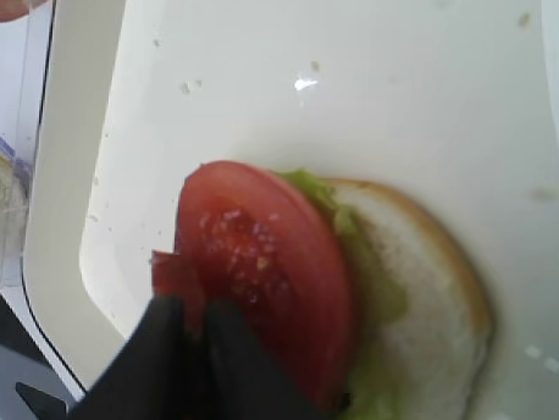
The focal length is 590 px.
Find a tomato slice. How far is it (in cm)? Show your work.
Position in the image: (260, 249)
Edge pixels: (186, 183), (354, 342)
Apparent span = sqrt((354 - 186)**2 + (342 - 183)**2) = 231 px
Actual span ~ 5.8 cm
Distance from the camera = focal length * actual span / apparent span = 590 * 5.8 / 231 = 14.8 cm
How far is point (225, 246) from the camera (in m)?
0.152
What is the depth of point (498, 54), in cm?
12.7
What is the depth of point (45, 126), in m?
0.236
